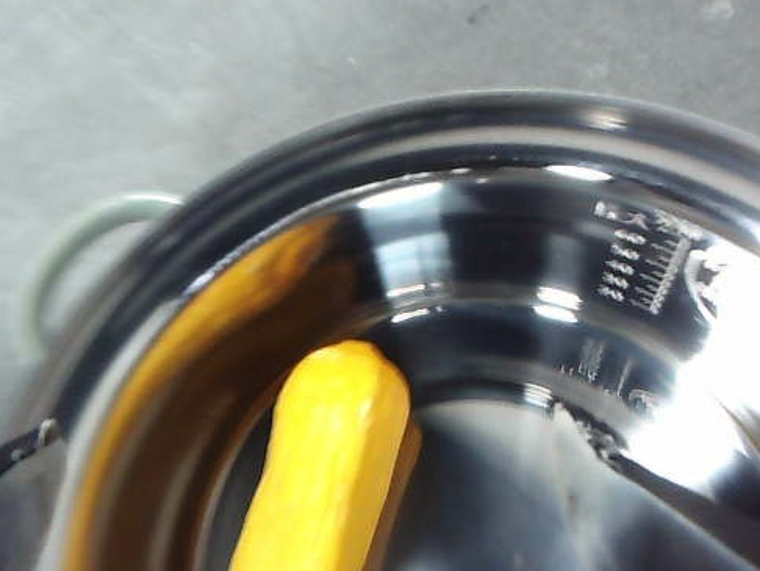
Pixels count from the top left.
Along the tool axis, the yellow corn at column 326, row 498 sits beyond the tool tip by 6.0 cm.
In the wrist camera view, aligning the jaws with the yellow corn at column 326, row 498 takes a move of 0.4 cm to the right and 5.7 cm down.
